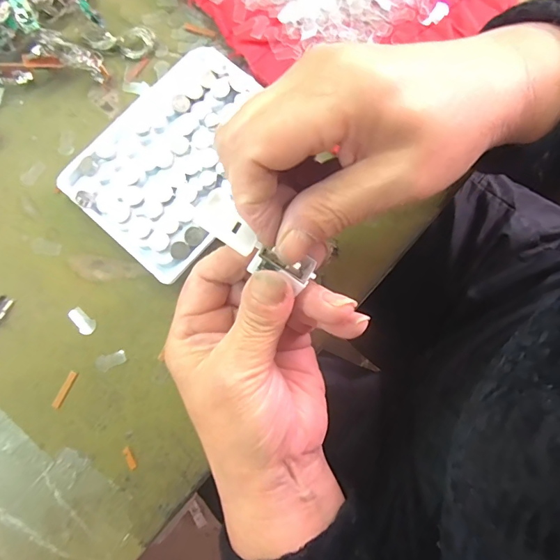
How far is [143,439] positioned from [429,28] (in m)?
0.318

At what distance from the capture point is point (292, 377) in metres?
0.212

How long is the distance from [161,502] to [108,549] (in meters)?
0.035

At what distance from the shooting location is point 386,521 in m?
0.299

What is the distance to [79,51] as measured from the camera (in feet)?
0.859

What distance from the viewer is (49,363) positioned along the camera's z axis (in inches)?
9.45

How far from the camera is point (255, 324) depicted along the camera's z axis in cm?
17.3

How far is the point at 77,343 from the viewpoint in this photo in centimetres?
24.3

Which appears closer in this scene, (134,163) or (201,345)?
(201,345)

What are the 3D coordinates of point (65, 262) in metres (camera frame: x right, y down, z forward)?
(-0.129, -0.011, 0.250)

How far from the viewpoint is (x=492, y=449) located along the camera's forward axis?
16.9cm

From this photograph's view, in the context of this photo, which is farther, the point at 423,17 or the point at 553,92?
the point at 423,17

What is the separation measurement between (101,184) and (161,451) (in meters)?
0.160

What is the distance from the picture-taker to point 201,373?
186 millimetres

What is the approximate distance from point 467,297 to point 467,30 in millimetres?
208

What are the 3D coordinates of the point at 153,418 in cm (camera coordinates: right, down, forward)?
(-7.1, 7.8, 23.3)

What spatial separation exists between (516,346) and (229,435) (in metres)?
0.144

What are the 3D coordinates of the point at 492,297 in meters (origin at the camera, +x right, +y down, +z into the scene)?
(0.186, 0.016, 0.362)

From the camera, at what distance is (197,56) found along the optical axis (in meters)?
0.264

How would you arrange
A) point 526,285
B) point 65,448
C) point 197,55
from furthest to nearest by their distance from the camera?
point 526,285 → point 197,55 → point 65,448

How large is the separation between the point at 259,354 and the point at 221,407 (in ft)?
0.095

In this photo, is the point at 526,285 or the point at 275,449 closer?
the point at 275,449

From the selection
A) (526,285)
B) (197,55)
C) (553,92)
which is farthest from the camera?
(526,285)
